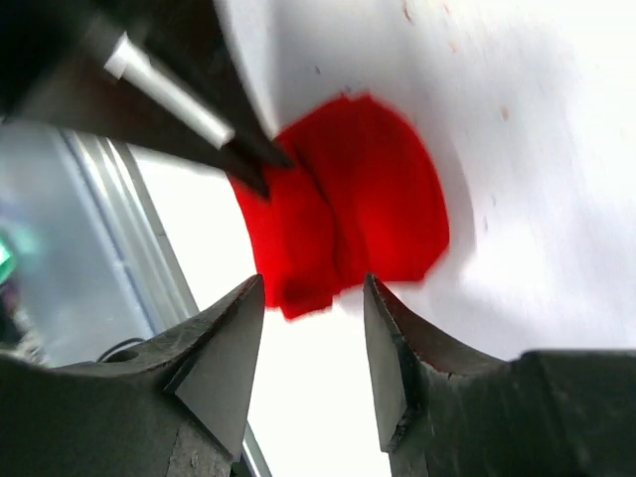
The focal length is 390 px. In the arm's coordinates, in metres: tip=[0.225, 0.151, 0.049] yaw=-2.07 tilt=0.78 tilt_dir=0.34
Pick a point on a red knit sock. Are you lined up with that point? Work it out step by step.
Red knit sock: at (359, 209)
Spot straight below the gripper: (329, 273)
Error right in the image ≈ 0.004 m
Error up in the image ≈ 0.025 m
Image right, in the arm's axes = (cos(yaw), sin(yaw)) = (cos(-2.07), sin(-2.07)) = (-0.479, -0.878)
Image up, in the arm's axes = (-sin(yaw), cos(yaw)) = (0.878, -0.479)
Move = error right × image right + error up × image up = 0.004 × (-0.479, -0.878) + 0.025 × (0.878, -0.479) = (0.020, -0.015) m
Target = tip + move = (0.225, 0.151) + (0.020, -0.015) = (0.245, 0.136) m
Distance to move = √(0.020² + (-0.015)²) = 0.025 m
Lined up (within 0.02 m)? 0.025 ≥ 0.02, so no
